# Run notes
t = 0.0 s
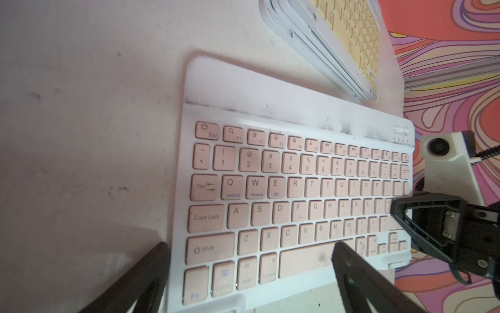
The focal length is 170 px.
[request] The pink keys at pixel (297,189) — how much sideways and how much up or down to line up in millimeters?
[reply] 35 mm to the right, 5 mm up
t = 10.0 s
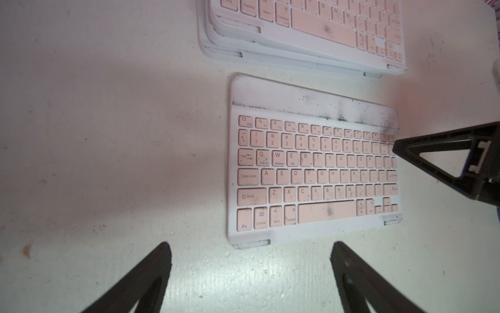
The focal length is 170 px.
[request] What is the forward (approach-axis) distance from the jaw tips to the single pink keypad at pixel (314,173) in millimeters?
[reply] 103 mm
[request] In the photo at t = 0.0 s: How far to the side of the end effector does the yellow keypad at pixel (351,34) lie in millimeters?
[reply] 117 mm to the right
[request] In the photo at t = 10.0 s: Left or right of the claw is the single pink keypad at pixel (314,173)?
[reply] Right
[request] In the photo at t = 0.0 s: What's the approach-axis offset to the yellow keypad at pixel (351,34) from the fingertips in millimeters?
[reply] 177 mm
